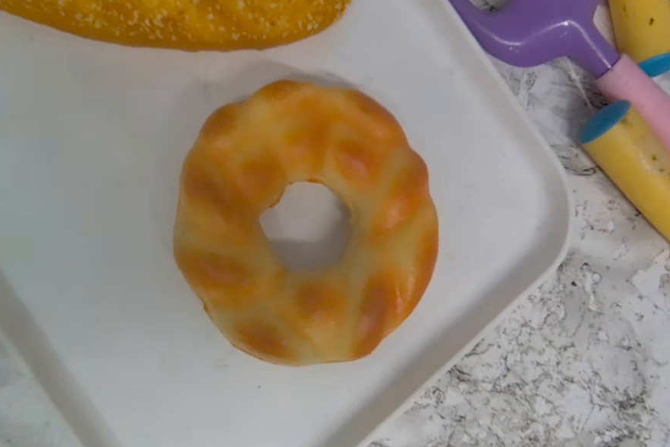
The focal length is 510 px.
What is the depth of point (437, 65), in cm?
23.9
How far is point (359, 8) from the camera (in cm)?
23.5
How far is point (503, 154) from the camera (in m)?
0.240
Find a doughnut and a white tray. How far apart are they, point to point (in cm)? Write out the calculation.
Doughnut: at (305, 132), depth ≈ 19.6 cm
White tray: at (30, 129), depth ≈ 19.6 cm
Difference in the image plane ≈ 10.6 cm
Depth difference = 19.6 − 19.6 = 0.0 cm
Total distance = √(difference in the image plane² + depth difference²) = √(10.6² + 0.0²) = 10.6 cm
